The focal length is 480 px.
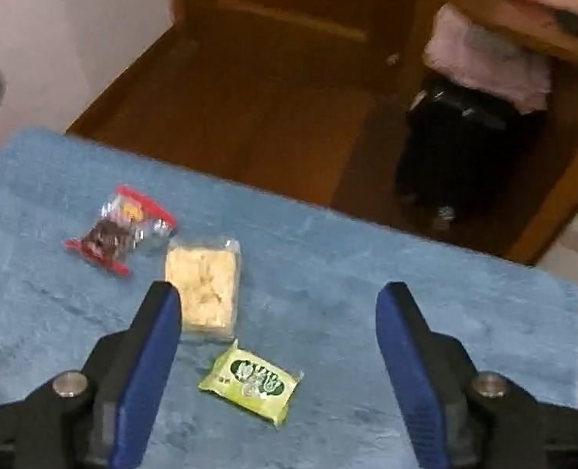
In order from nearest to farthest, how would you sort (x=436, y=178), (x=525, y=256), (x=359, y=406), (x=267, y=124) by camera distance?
1. (x=359, y=406)
2. (x=525, y=256)
3. (x=436, y=178)
4. (x=267, y=124)

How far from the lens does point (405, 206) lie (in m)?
1.289

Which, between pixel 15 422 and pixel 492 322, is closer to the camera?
pixel 15 422

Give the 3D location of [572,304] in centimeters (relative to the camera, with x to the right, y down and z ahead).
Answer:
(27.8, 7.7, 40.3)

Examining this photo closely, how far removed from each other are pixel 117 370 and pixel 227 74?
1.580m

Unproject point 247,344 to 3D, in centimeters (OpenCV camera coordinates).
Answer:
(-3.3, 9.3, 38.7)

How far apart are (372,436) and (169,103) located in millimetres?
1337

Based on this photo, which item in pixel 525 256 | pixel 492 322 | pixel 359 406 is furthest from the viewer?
pixel 525 256

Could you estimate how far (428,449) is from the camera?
8.0cm

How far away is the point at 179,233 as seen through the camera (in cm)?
44.1

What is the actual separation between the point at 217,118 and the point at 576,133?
1.055m

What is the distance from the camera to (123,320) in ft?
1.290

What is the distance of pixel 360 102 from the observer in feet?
4.911

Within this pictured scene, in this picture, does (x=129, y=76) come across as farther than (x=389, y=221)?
Yes

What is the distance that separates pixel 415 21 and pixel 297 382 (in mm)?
1221

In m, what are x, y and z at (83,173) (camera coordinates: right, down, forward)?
(-0.222, -0.062, 0.475)

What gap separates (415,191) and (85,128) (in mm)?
1008

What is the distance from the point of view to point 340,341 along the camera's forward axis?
391 millimetres

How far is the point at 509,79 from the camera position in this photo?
888 millimetres

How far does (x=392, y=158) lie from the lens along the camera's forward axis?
4.513 ft

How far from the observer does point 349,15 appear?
1.352 metres

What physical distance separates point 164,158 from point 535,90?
1006mm

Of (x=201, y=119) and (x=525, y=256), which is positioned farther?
(x=201, y=119)
